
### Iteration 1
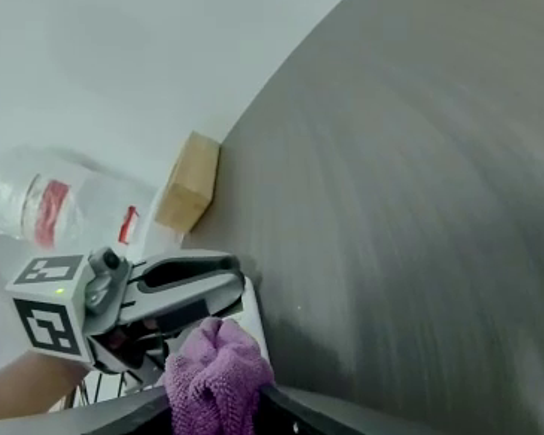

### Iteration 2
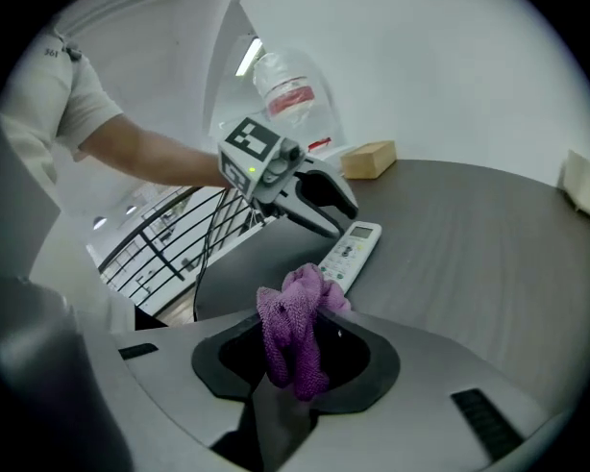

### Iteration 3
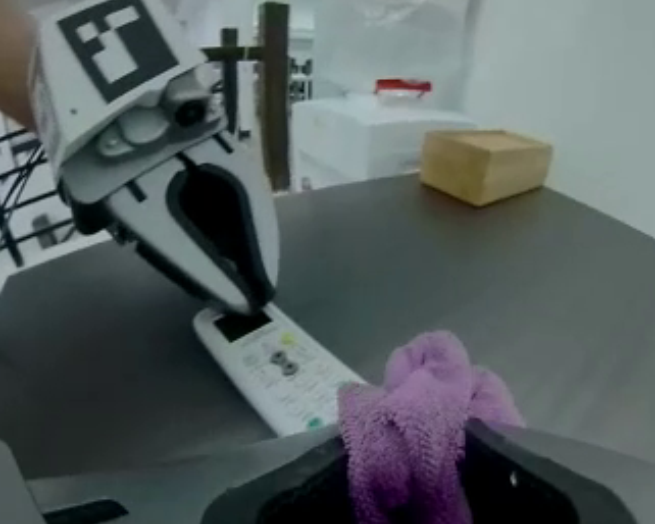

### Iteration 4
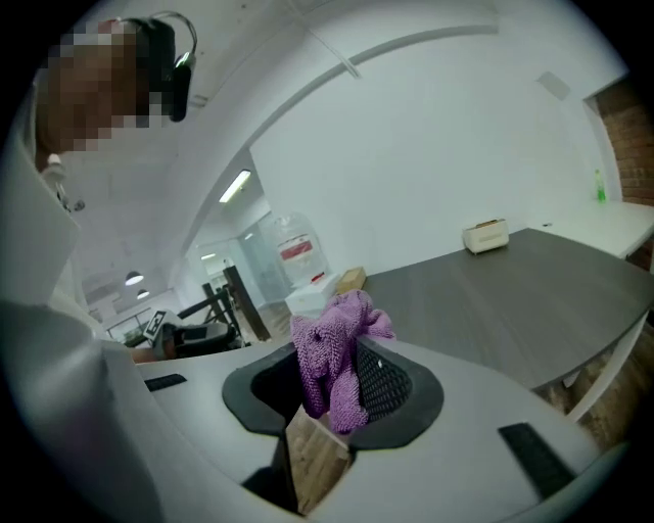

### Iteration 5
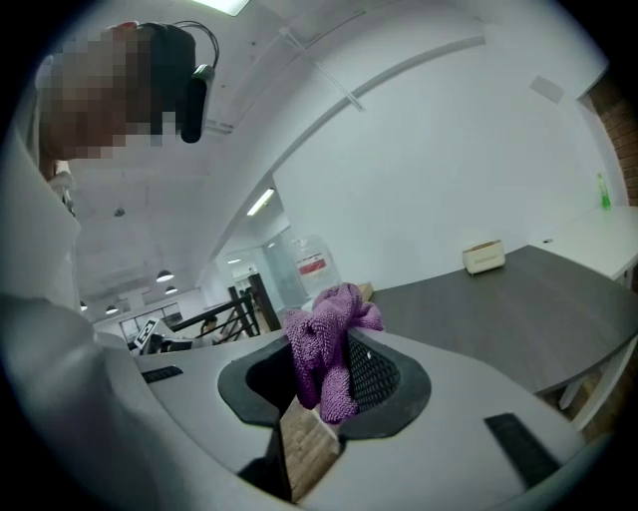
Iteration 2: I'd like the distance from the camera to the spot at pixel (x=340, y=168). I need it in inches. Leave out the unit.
21

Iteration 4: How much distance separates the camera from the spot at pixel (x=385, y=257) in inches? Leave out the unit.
37

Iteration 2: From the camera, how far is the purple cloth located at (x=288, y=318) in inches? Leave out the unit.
3

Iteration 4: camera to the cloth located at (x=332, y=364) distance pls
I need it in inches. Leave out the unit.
3

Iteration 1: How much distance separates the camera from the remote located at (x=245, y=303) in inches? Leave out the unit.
7

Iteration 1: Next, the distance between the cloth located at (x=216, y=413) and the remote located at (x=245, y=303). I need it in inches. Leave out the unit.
5

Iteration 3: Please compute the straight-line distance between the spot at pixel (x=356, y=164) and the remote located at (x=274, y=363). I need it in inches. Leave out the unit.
16

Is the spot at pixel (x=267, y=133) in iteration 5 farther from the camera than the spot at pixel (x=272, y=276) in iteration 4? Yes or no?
No.

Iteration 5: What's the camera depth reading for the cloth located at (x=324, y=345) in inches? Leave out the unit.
3

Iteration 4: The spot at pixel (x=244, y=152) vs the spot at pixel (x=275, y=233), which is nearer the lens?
spot at pixel (x=275, y=233)

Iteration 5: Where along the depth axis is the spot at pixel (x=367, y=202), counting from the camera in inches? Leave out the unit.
38

